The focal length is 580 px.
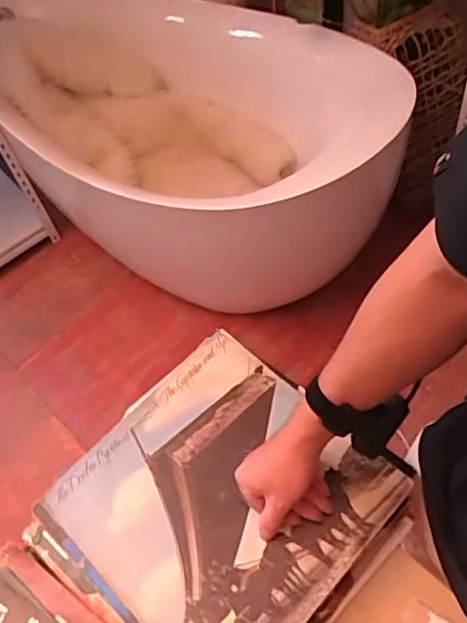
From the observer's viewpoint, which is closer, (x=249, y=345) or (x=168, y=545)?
(x=168, y=545)

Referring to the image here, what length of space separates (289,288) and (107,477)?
0.98 m

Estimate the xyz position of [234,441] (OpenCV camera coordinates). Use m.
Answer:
(0.002, 0.162, 0.716)

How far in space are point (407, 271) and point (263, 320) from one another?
4.088ft

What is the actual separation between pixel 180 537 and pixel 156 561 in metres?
0.04

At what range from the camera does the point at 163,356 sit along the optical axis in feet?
5.79

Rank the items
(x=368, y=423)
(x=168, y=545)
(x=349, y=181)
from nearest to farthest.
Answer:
(x=368, y=423), (x=168, y=545), (x=349, y=181)

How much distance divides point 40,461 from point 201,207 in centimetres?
83.3

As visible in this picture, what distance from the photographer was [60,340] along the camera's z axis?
5.840ft

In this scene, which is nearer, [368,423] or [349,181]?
[368,423]

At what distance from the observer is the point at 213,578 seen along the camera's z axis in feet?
2.05

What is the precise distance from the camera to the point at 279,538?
64.4 cm

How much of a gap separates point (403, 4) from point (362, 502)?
1266 millimetres

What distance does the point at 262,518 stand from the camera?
2.087 ft

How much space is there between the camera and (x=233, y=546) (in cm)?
64.7

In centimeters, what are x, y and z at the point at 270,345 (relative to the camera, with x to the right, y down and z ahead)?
(11.1, 10.2, 175.5)

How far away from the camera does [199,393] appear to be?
0.75 m

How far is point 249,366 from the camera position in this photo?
0.77 metres

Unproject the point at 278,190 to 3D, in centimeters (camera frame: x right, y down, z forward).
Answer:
(9.5, -25.4, 121.6)

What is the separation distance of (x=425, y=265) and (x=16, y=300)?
160.7 cm

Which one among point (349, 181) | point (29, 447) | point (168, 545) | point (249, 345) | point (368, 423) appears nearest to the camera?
point (368, 423)

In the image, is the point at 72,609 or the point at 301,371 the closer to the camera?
the point at 72,609

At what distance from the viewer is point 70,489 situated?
27.10 inches
